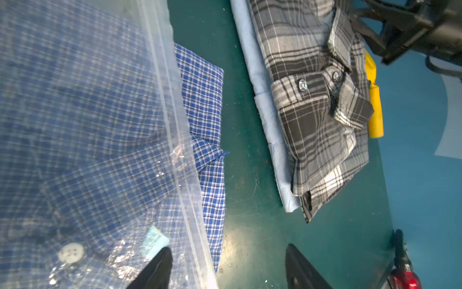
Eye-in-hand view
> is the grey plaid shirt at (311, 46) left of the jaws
No
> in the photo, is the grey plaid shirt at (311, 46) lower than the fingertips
No
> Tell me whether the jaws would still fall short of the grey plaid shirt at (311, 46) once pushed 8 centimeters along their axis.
Yes
